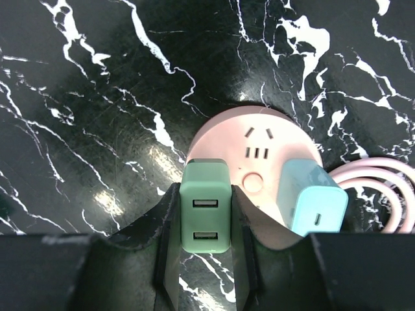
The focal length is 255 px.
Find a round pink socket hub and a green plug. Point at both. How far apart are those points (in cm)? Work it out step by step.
Round pink socket hub: pixel (259, 139), depth ≈ 17.3 cm
Green plug: pixel (206, 216), depth ≈ 12.2 cm
Offset across the image ≈ 5.4 cm
Depth offset = 17.3 − 12.2 = 5.1 cm
Total distance = √(offset across the image² + depth offset²) = √(5.4² + 5.1²) = 7.4 cm
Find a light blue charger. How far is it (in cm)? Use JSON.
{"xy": [316, 206], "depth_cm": 14.1}
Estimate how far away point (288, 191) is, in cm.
16.1
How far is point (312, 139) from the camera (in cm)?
20.1
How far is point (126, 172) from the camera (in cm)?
21.4
